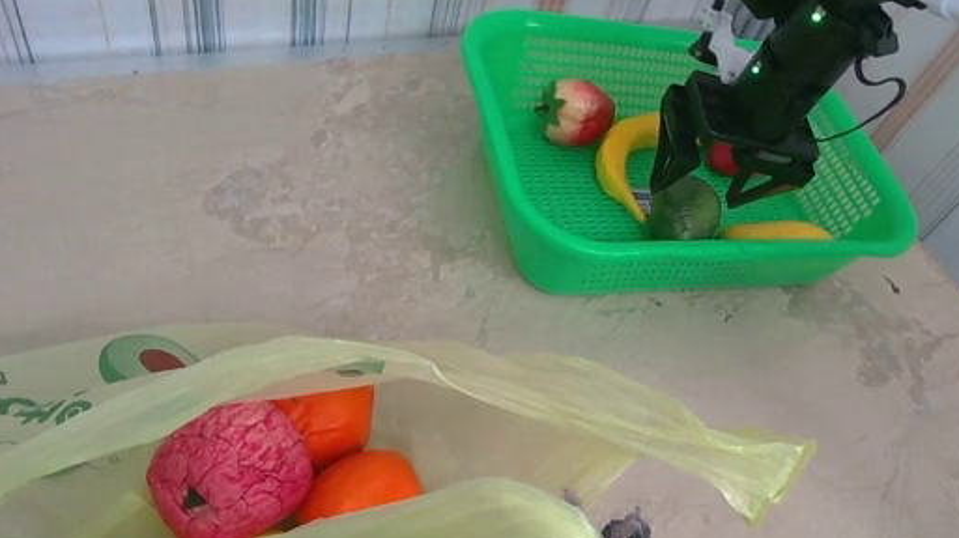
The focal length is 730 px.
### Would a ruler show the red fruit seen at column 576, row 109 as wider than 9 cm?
nope

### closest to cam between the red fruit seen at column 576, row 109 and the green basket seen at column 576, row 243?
green basket

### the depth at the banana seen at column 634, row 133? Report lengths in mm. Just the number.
664

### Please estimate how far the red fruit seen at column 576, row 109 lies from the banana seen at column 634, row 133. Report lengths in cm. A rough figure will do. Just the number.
6

